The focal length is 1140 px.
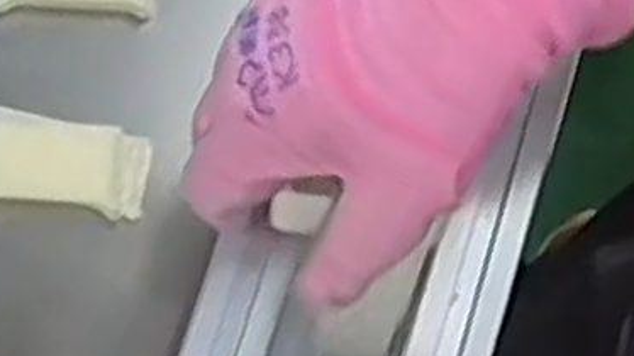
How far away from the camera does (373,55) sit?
0.299m

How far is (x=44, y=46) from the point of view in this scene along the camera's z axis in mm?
552

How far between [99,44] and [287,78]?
10.62 inches

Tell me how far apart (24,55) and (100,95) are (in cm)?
4.4

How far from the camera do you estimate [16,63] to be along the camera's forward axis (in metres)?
0.549

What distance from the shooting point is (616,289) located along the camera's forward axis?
0.348 m

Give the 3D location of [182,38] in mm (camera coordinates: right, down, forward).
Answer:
(-66, -69, 557)

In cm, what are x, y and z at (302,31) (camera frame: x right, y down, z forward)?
(-0.4, -4.0, 31.3)

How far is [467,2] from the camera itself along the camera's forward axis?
11.62 inches

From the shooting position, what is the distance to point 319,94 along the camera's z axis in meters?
0.304

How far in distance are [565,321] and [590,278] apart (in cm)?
1.7

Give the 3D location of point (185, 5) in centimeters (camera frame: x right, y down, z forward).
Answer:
(-6.5, -8.6, 56.0)

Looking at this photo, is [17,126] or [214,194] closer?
[214,194]

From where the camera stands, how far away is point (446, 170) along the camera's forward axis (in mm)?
304

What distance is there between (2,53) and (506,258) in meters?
0.280

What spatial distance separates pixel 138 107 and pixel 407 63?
0.889 ft

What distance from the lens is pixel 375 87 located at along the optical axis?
300 mm

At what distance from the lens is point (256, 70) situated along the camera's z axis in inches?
12.28

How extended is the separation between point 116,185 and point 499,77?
10.37 inches
